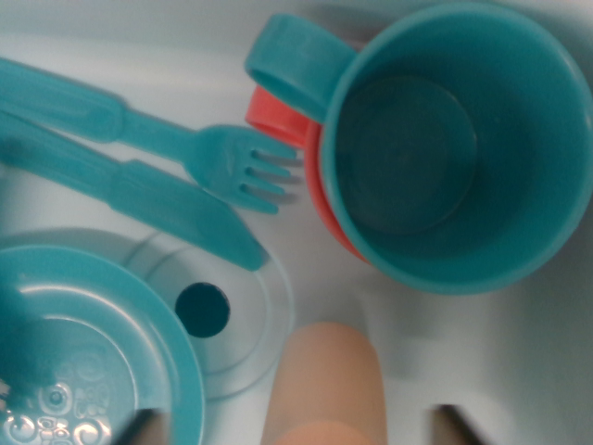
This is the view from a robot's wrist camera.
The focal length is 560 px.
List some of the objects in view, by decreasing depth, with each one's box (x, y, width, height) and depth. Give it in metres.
teal plastic plate: [0, 246, 205, 199], 0.181 m
teal toy fork: [0, 58, 296, 155], 0.177 m
teal plastic cup: [246, 4, 347, 290], 0.157 m
red plastic cup: [246, 86, 120, 176], 0.143 m

